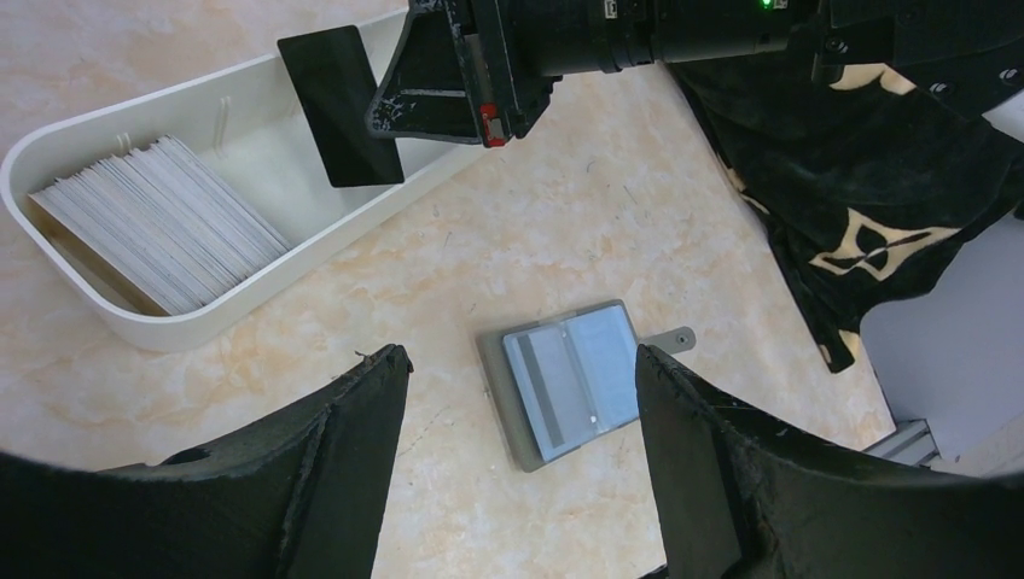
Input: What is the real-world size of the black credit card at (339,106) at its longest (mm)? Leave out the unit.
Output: 83
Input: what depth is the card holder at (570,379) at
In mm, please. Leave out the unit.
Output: 414
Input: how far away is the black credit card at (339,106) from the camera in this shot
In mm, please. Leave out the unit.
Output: 286
